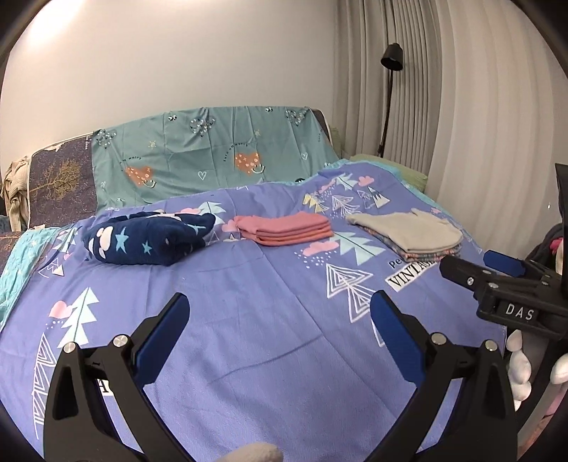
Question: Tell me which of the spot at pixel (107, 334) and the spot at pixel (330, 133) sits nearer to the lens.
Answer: the spot at pixel (107, 334)

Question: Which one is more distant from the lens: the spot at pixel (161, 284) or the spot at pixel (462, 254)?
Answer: the spot at pixel (462, 254)

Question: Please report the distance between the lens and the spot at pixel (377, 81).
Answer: 109.7 cm

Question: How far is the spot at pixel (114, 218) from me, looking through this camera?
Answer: 48.3 cm

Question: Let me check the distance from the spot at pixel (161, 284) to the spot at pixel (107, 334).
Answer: 14.6 cm

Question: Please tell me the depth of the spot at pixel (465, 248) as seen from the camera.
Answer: 48.2 cm

